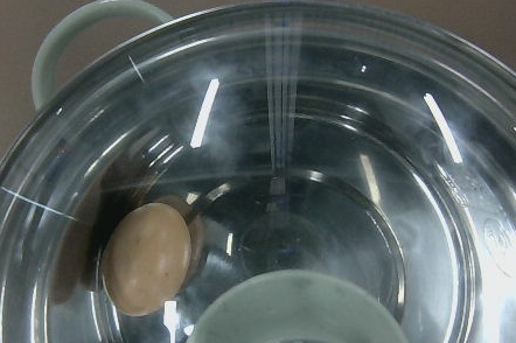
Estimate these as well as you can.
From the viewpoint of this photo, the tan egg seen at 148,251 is 26 centimeters away.
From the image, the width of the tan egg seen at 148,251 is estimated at 4 centimeters.
